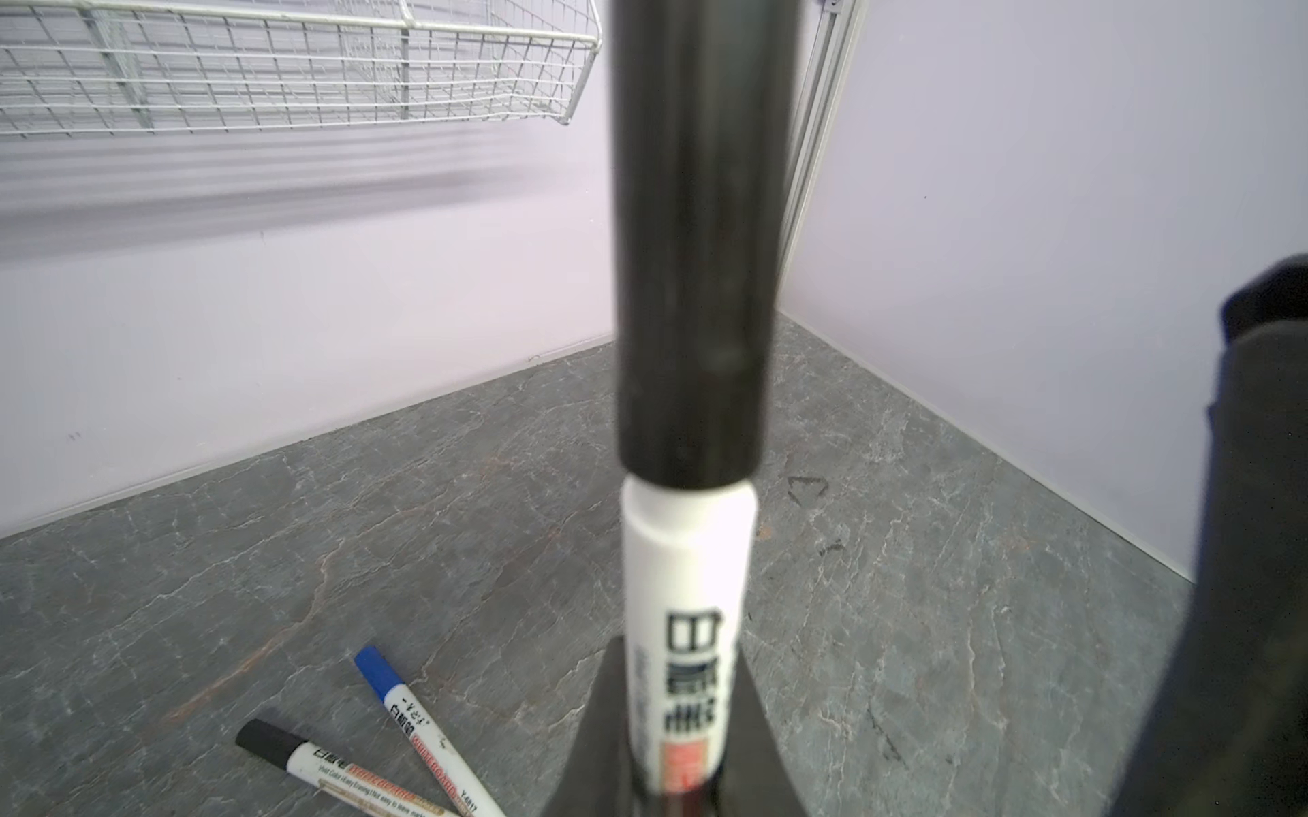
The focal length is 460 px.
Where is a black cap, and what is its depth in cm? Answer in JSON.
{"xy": [261, 739], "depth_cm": 25.5}
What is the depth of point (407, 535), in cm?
36.5
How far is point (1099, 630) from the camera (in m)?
0.376
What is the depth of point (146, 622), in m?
0.300
